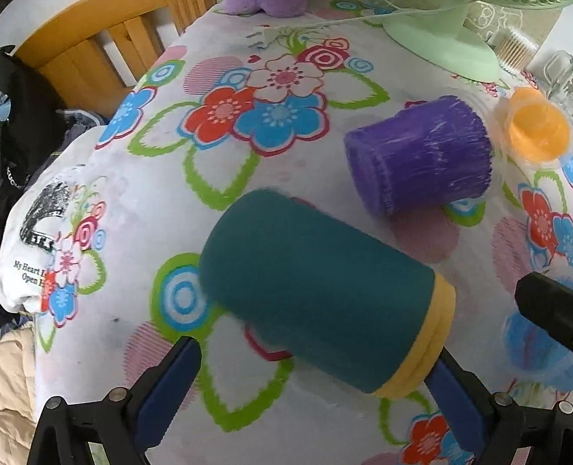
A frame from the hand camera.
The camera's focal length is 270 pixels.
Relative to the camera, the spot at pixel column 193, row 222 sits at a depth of 0.17 meters.
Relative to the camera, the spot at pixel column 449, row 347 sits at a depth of 0.13 meters.
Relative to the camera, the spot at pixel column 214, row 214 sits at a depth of 0.17 meters.
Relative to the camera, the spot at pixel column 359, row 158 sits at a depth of 0.14 meters.
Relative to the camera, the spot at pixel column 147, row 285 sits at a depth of 0.16 meters.
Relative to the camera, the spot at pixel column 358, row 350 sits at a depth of 0.09 meters.
